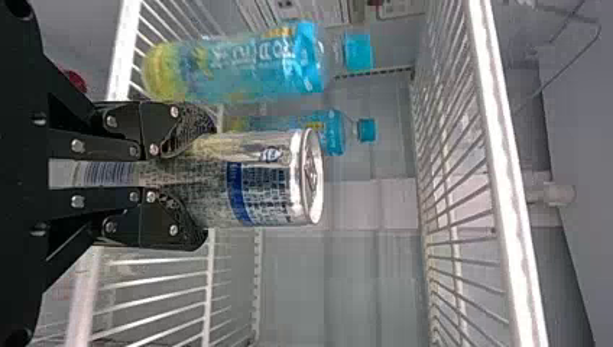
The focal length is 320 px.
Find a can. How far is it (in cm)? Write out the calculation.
Pixel: (243, 178)
Edge pixels: (194, 140), (199, 224)
Apparent size = sqrt((199 - 194)^2 + (224 - 140)^2) = 84 px
Real size ≈ 4.4 cm
Depth = focal length * real size / apparent size = 320 * 4.4 / 84 = 16.8 cm
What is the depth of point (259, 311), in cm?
52.3
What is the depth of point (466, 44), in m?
0.24
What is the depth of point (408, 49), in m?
0.49
